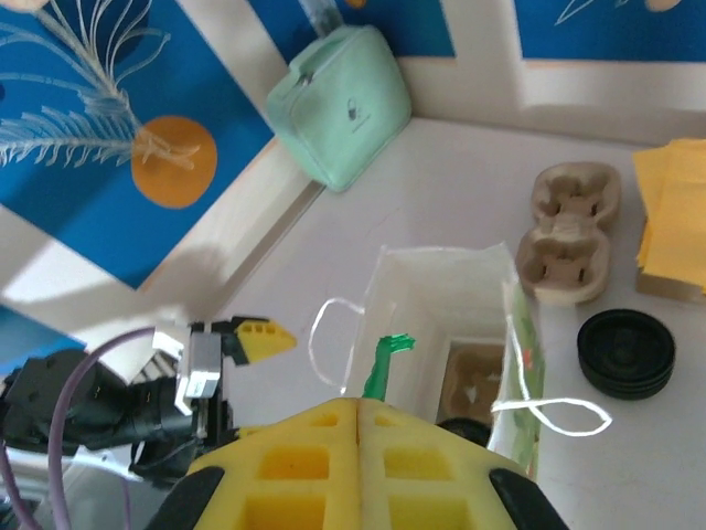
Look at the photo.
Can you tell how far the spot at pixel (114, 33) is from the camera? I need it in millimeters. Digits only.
641
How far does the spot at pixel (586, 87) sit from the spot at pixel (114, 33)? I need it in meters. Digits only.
0.718
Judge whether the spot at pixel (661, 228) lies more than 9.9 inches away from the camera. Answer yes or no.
Yes.
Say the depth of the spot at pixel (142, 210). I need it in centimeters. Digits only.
75.7
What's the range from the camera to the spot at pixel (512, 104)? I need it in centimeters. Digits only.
77.1
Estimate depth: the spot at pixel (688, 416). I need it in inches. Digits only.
17.7
